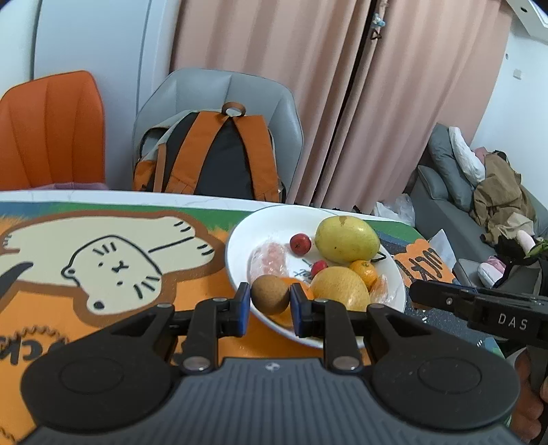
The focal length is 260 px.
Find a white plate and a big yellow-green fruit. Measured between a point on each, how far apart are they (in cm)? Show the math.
White plate: pixel (239, 236), depth ≈ 26.9 cm
Big yellow-green fruit: pixel (346, 239), depth ≈ 27.7 cm
Offset in the image plane ≈ 11.7 cm
Depth offset = 27.7 - 26.9 = 0.8 cm
Straight-line distance = √(offset in the image plane² + depth offset²) = √(11.7² + 0.8²) = 11.7 cm
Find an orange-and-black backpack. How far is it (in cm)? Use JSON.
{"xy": [212, 157], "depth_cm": 56.0}
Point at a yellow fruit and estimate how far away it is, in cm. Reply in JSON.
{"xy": [339, 287], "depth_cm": 20.2}
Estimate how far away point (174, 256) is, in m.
0.27
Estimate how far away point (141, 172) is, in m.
0.54
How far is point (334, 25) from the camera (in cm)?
100.6
